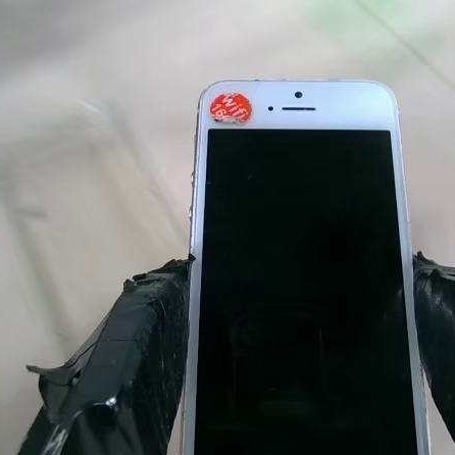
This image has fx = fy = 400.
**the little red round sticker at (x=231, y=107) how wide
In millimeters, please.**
My estimate is 12mm.

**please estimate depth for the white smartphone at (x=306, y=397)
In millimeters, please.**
Looks like 90mm.

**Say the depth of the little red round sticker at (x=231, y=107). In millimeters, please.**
The depth is 119mm.

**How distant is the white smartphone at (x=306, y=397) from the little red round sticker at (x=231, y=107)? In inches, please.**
3.2in or so.

